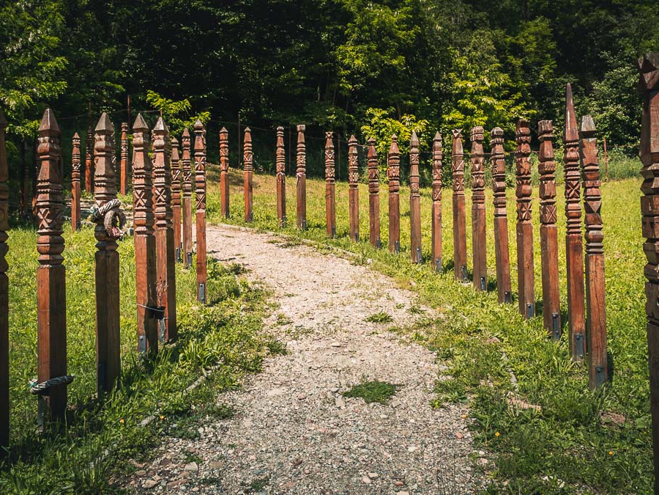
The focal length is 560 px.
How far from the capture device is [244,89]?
88.9 ft

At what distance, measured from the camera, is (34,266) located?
8.90 m

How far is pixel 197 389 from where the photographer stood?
456 centimetres

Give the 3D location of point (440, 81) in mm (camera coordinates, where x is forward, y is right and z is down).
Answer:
(30904, 6041, -9023)

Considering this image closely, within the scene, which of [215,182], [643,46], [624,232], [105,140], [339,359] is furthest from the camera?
[643,46]

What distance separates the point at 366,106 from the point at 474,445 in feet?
86.7

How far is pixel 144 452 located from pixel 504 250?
14.7 ft

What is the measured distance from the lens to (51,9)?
20424 millimetres

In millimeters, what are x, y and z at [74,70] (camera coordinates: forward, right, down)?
(21958, -9999, -6912)

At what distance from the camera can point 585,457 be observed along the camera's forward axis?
3.57 meters

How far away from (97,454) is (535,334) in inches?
160

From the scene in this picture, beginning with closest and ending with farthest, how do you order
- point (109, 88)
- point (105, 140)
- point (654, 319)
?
point (654, 319) < point (105, 140) < point (109, 88)

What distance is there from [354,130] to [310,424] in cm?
2562

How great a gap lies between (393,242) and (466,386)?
4982mm

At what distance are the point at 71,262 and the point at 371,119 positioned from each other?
20315mm

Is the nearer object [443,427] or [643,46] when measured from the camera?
[443,427]

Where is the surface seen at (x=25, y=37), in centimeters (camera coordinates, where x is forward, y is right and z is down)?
(1401, -760, -524)

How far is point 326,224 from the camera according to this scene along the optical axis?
39.8ft

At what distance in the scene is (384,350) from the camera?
557cm

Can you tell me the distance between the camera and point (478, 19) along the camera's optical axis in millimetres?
38208

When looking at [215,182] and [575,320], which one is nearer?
[575,320]

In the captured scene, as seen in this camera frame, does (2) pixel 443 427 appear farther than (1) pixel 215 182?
No

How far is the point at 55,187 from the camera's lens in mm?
3762
